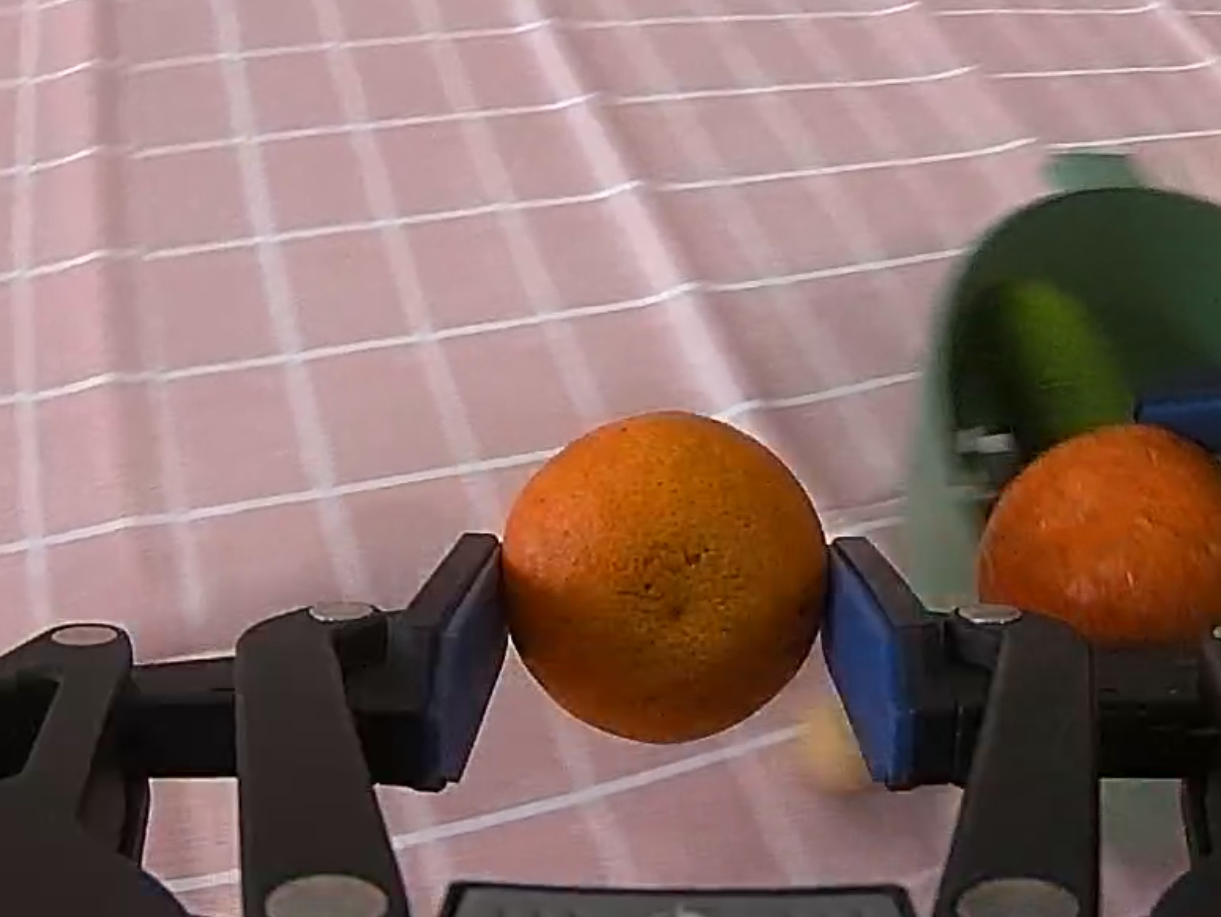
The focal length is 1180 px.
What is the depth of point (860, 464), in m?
0.33
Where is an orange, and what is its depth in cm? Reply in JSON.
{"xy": [666, 557], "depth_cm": 13.9}
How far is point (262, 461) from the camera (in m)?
0.29
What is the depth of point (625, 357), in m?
0.34
